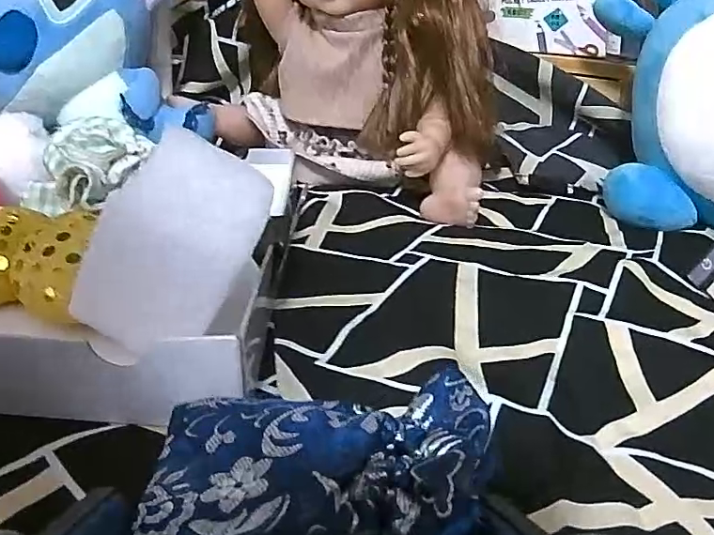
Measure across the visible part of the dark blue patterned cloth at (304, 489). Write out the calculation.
Actual span ≈ 7.8 cm
Endpoints: (137, 513), (490, 463)
Span in pixels = √((490 − 137)² + (513 − 463)²) = 357 px
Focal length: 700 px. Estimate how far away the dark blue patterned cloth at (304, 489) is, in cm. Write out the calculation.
Depth = focal length × actual span ÷ span in pixels = 700 × 7.8 ÷ 357 = 15.3 cm
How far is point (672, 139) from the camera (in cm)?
36.0
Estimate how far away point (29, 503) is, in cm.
19.4
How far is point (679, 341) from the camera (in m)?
0.269
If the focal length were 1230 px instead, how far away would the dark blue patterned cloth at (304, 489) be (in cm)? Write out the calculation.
Depth = focal length × actual span ÷ span in pixels = 1230 × 7.8 ÷ 357 = 26.9 cm
